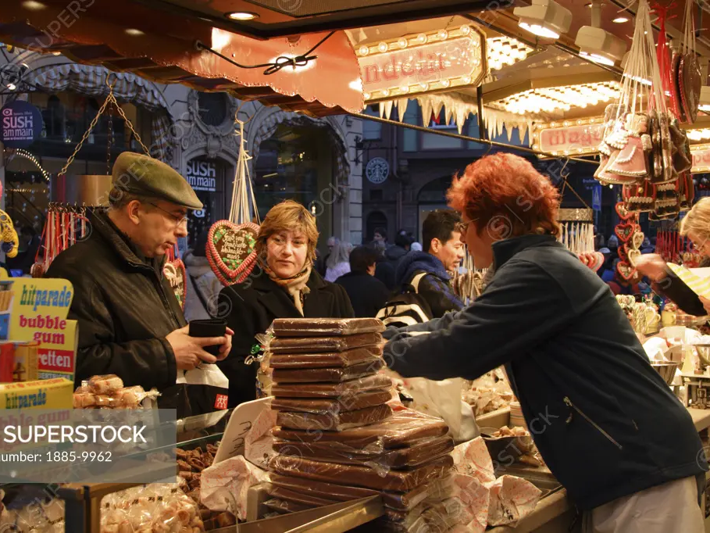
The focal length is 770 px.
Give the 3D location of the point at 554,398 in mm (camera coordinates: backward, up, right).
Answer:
(-2193, -377, 567)

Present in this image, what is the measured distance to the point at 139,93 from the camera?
11.9 metres

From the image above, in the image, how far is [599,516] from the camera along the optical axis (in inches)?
89.9

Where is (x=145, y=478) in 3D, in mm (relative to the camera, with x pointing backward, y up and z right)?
(-1574, -435, -430)

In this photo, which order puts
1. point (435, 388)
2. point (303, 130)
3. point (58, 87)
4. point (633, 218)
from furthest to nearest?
point (303, 130), point (58, 87), point (633, 218), point (435, 388)

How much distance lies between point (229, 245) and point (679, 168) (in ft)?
9.49

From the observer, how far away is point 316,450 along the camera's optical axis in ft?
6.17

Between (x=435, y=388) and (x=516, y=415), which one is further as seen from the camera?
(x=516, y=415)

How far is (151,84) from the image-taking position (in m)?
12.2

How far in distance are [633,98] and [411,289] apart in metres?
1.62

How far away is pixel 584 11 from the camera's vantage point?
17.7ft

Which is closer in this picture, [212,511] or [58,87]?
[212,511]

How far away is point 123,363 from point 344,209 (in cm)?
1645

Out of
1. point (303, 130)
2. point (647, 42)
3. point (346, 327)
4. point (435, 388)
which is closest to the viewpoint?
point (346, 327)

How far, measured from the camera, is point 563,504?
2323mm

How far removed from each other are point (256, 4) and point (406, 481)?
4.78 feet

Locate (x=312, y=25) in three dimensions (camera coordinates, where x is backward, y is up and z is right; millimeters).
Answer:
(-2470, 774, -136)

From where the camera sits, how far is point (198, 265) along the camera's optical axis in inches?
341

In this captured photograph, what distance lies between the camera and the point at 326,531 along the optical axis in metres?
1.65

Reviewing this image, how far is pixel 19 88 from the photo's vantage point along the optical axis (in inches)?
399

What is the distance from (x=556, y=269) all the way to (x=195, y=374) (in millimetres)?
1251

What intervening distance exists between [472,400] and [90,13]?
6.54 ft

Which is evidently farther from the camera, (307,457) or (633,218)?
(633,218)
